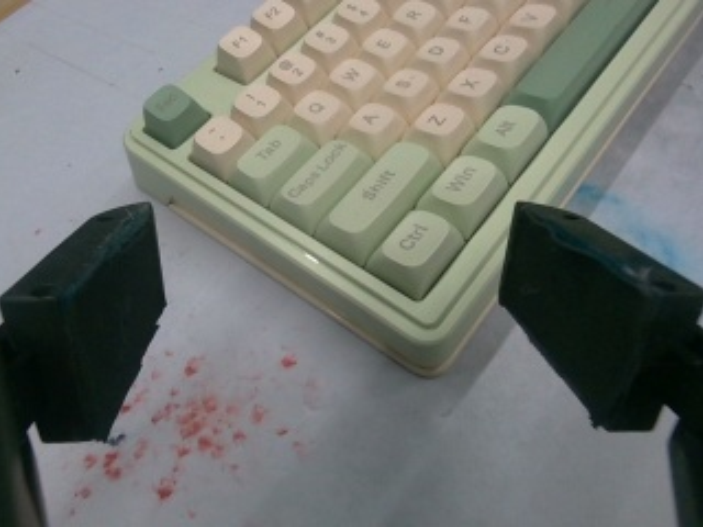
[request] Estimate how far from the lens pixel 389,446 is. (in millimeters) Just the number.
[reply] 129
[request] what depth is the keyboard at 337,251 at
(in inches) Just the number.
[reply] 5.4
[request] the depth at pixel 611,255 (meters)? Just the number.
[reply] 0.082
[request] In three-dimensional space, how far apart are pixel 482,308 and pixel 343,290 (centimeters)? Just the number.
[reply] 3.9
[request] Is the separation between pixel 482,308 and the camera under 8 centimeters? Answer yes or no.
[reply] No.
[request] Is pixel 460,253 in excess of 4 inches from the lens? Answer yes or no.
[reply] Yes.
